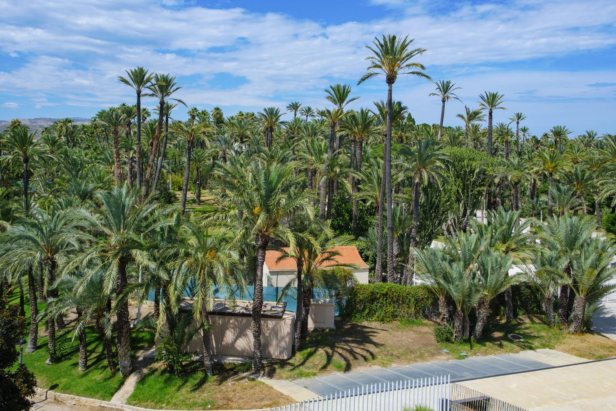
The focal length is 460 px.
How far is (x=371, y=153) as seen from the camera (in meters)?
54.9

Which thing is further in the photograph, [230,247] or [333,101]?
[333,101]

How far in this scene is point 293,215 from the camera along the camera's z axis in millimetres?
19980

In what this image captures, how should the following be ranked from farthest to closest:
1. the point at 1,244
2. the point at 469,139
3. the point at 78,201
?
the point at 469,139 > the point at 78,201 > the point at 1,244

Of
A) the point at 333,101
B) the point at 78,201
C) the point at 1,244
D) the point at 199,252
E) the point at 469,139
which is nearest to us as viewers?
the point at 199,252

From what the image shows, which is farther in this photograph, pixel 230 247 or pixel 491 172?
pixel 491 172

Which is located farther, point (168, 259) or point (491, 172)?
point (491, 172)

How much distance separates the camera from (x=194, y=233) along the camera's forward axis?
18.4m

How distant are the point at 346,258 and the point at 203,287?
39.4 ft

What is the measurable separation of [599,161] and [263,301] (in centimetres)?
4146

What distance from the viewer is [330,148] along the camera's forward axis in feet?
124

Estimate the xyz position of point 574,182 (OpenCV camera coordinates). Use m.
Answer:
(27.00, -2.32, 47.13)

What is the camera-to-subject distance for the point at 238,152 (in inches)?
2310

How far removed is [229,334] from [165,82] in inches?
996

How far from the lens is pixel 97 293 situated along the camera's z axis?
19451 millimetres

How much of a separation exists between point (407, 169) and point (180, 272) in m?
18.6

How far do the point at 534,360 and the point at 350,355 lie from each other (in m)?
8.34

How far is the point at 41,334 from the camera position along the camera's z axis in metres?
24.5

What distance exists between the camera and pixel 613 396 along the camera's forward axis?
681 inches

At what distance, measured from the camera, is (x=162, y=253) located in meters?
18.9

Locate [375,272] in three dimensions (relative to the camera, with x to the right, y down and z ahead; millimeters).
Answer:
(4784, 4744, 33013)

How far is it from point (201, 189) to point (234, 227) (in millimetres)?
62480

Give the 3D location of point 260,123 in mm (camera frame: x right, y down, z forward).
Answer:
(-6911, -12015, 67079)
